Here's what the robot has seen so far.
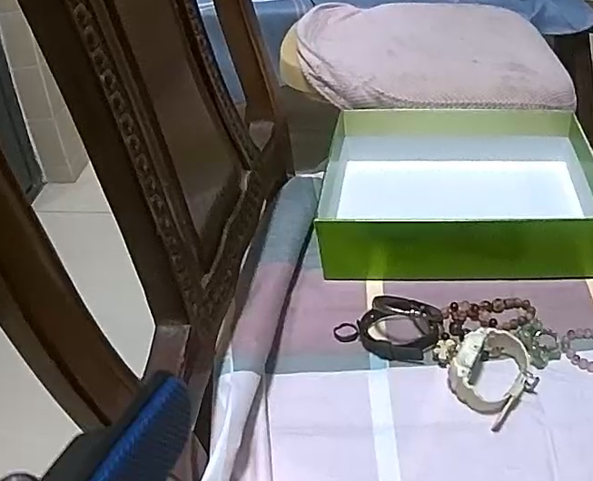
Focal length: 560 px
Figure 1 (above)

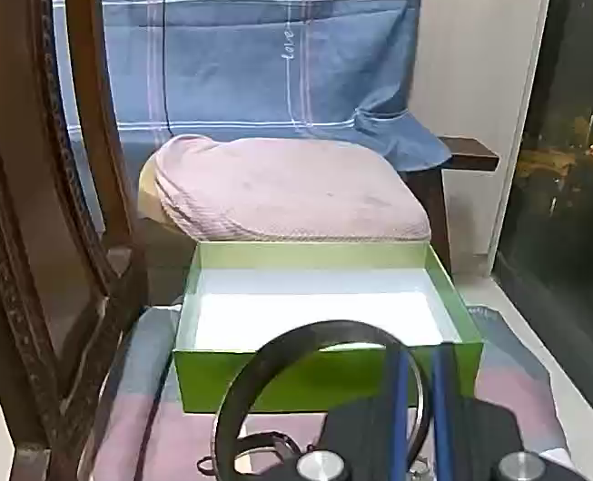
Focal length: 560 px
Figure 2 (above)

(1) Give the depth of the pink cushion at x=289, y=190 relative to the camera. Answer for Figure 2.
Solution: 0.773 m
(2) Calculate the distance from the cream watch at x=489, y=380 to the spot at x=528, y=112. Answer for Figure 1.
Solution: 0.335 m
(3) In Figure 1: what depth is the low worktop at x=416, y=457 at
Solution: 0.376 m
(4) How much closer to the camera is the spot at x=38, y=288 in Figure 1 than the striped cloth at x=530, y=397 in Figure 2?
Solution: 0.270 m
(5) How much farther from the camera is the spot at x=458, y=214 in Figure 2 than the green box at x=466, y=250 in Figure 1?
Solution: 1.038 m
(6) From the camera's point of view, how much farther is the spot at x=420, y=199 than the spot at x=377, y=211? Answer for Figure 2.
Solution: 0.501 m
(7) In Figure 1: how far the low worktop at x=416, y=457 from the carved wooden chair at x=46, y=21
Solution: 0.368 m
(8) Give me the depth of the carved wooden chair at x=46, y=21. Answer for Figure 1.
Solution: 0.263 m
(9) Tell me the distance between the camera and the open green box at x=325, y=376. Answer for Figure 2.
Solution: 0.477 m
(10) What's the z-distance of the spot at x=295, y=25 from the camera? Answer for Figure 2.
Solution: 1.211 m
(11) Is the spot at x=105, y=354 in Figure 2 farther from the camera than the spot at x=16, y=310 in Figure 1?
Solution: yes
